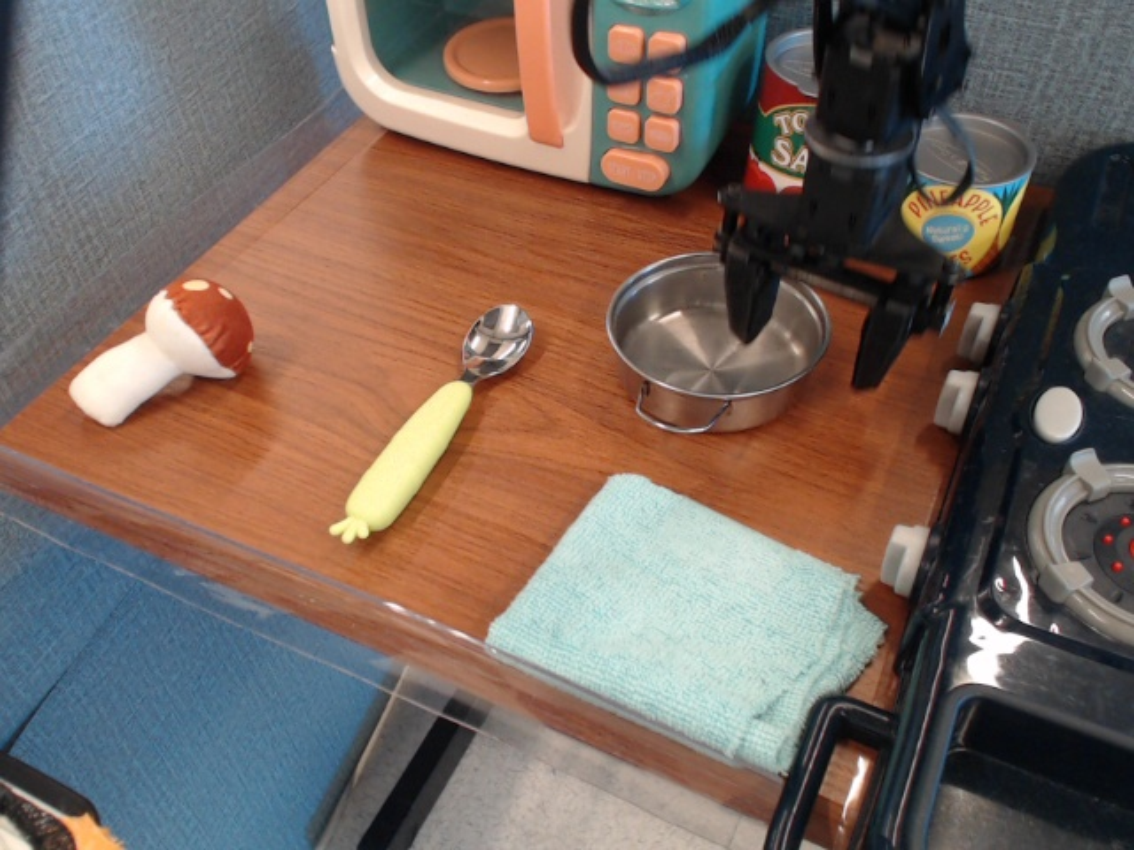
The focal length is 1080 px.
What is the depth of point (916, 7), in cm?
34.2
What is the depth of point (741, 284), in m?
0.45
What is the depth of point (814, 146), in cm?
39.0
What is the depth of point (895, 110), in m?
0.38
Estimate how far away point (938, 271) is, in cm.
40.9
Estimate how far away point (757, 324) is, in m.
0.48
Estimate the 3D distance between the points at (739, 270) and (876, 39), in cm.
10.9
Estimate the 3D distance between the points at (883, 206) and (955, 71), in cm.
5.6
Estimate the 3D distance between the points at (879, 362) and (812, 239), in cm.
5.9
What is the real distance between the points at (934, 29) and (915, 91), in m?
0.03
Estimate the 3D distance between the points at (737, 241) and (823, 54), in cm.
8.6
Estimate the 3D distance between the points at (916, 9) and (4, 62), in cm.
28.9
